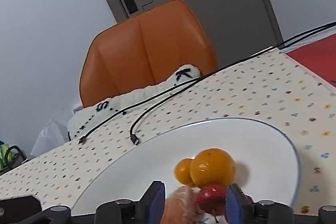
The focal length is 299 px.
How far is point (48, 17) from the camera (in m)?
1.54
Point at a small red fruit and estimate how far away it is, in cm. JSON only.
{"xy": [212, 198], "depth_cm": 22.0}
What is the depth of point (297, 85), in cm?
38.0
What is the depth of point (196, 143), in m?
0.30
